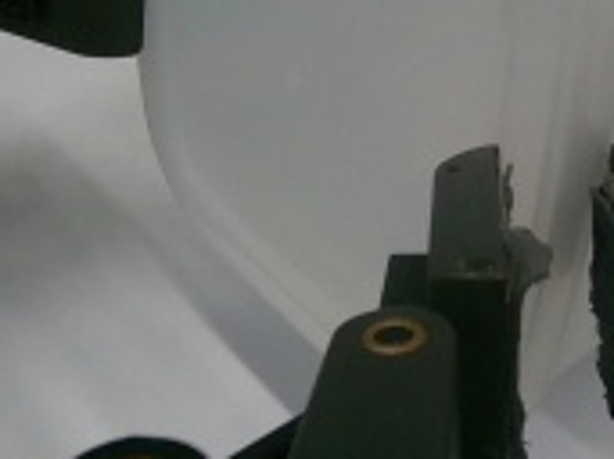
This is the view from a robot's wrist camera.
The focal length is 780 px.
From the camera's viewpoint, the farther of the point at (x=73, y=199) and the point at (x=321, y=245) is the point at (x=73, y=199).
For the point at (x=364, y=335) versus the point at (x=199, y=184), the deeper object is the point at (x=199, y=184).
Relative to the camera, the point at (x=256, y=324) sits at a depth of 9.5 inches.
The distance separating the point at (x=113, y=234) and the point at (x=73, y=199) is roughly 1.1 inches.
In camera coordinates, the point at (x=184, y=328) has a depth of 9.9 inches.
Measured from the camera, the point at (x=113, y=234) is 11.3 inches away.
